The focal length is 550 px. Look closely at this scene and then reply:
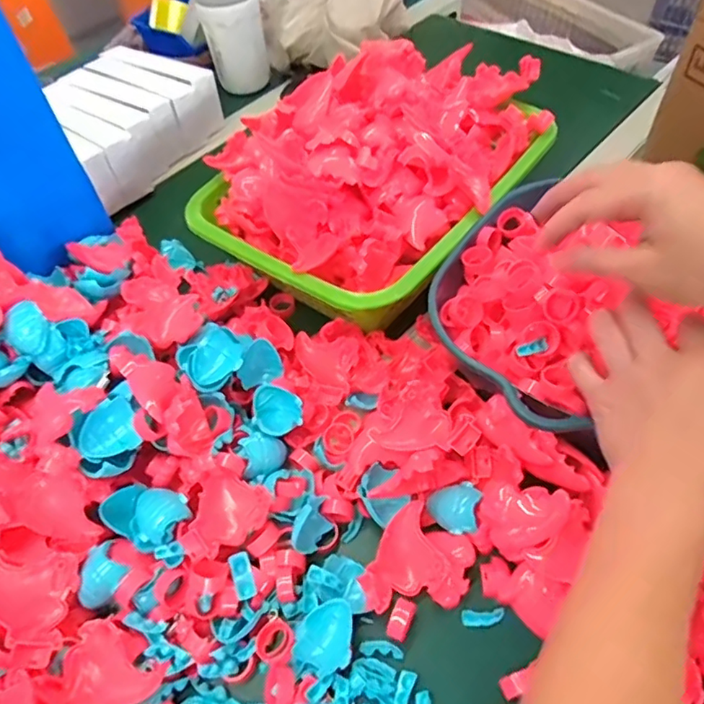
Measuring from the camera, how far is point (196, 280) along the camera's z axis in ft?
1.785

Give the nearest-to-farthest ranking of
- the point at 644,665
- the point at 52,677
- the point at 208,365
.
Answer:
the point at 644,665 < the point at 52,677 < the point at 208,365

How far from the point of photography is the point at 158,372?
43.5 cm

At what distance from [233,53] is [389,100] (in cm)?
33.2

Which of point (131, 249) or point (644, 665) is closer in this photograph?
point (644, 665)

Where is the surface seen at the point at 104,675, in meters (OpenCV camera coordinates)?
(-0.159, 0.207, 0.354)

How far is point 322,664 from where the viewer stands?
1.191 feet

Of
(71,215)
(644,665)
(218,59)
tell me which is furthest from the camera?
(218,59)

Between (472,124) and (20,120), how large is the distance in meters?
0.419

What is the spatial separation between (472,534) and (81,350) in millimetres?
344

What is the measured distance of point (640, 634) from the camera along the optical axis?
0.839 ft

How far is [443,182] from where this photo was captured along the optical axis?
1.727 ft

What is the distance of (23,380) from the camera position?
44.8cm

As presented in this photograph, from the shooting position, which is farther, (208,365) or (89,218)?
(89,218)

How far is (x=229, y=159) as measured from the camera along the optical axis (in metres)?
0.580

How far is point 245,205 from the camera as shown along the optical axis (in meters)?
0.530

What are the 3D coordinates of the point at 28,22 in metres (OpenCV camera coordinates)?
(-1.215, -1.237, 2.073)

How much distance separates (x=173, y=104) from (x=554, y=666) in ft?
2.317

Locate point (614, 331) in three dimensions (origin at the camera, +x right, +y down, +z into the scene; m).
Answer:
(0.162, -0.013, 0.340)

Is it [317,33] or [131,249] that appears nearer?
[131,249]

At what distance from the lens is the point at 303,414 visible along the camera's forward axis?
475 mm

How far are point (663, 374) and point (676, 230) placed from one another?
0.085m

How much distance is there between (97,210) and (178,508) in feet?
1.016
